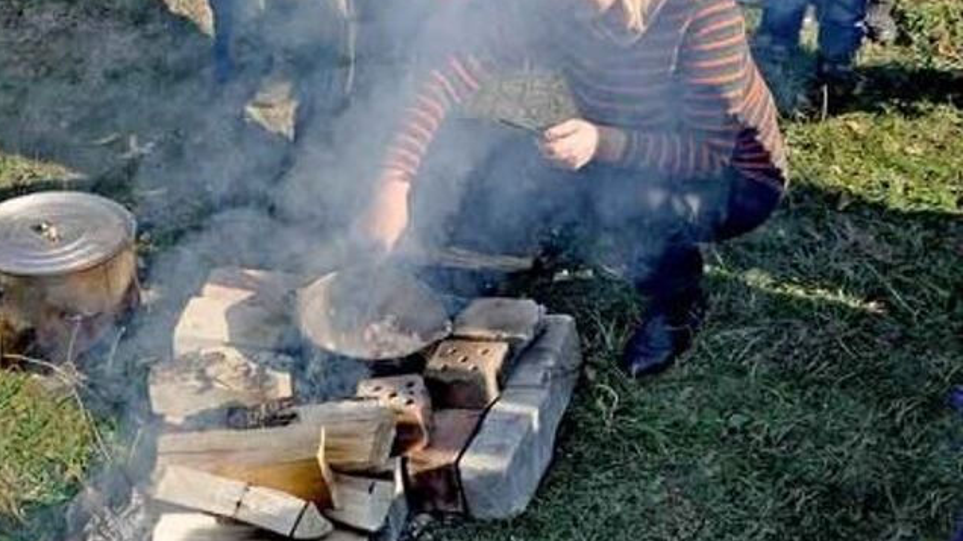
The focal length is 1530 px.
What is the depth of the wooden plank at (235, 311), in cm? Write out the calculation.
Edges: (172, 332), (297, 332)
Real size ≈ 31.9 cm
Apparent size = 297 − 172 = 125 px
Distance = focal length × real size / apparent size = 1530 × 31.9 / 125 = 390.5 cm
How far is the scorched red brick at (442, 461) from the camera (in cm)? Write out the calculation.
Edges: (448, 408), (428, 510)
Real size ≈ 24.0 cm
Apparent size = √((448 − 428)² + (510 − 408)²) = 104 px
Distance = focal length × real size / apparent size = 1530 × 24.0 / 104 = 353.1 cm
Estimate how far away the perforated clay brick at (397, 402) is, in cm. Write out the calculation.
Edges: (400, 374), (400, 454)
Real size ≈ 18.6 cm
Apparent size = 454 − 374 = 80 px
Distance = focal length × real size / apparent size = 1530 × 18.6 / 80 = 355.7 cm
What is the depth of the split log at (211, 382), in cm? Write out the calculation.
Edges: (147, 395), (292, 377)
Real size ≈ 35.5 cm
Apparent size = √((292 − 147)² + (395 − 377)²) = 146 px
Distance = focal length × real size / apparent size = 1530 × 35.5 / 146 = 372.0 cm
